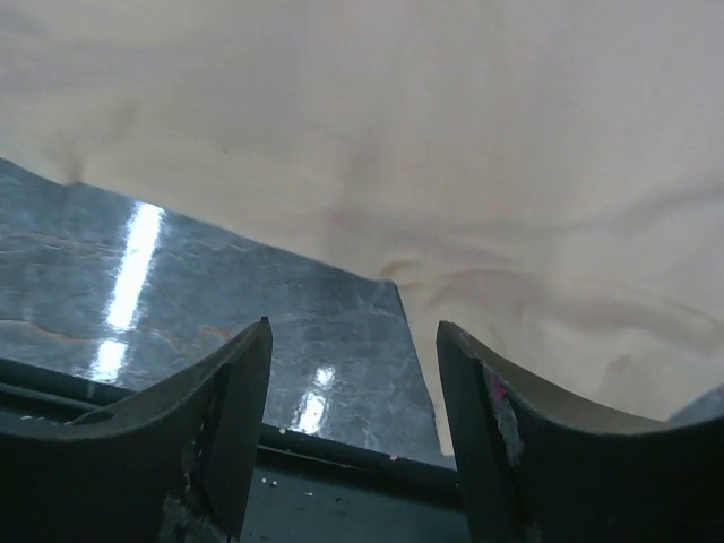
Question: Operator check: the cloth at (511, 158) left or right of TCP?
Answer: right

Question: In the approach direction, what's the distance between the fingertips and the cloth at (511, 158)?
Answer: 11.0 cm

